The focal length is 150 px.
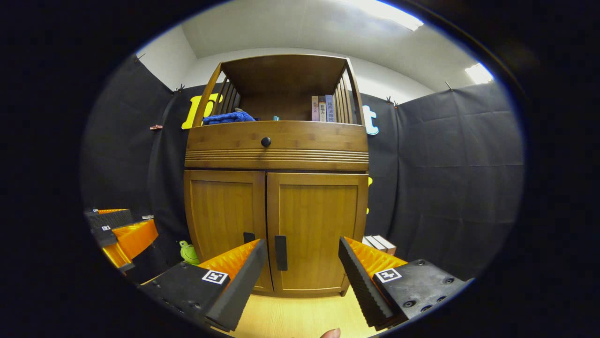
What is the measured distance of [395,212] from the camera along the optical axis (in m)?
1.019

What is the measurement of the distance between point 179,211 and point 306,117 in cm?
104.0

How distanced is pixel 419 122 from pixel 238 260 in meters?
1.409

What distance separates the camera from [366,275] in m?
0.067

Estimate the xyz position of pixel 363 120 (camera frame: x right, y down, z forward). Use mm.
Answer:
(198, -188, 427)

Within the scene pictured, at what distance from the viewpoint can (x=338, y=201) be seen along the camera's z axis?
0.374 meters

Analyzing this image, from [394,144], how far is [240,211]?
4.110ft

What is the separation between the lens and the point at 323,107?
657 mm

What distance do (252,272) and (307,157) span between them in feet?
1.079

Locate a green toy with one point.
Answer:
(189, 253)

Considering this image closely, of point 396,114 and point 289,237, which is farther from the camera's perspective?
point 396,114

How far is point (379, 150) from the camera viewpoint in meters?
1.052

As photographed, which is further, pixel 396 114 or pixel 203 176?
pixel 396 114

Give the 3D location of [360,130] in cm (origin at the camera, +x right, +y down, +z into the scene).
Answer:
(17.6, -14.0, 40.4)

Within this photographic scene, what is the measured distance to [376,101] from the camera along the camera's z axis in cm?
113.2

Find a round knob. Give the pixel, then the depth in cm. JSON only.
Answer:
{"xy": [266, 141], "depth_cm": 36.3}

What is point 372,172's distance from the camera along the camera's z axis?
102.7 centimetres

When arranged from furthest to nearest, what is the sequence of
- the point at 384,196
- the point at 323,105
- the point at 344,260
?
the point at 384,196
the point at 323,105
the point at 344,260

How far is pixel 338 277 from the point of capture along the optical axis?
0.360m

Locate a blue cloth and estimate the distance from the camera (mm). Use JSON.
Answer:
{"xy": [228, 117], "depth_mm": 418}
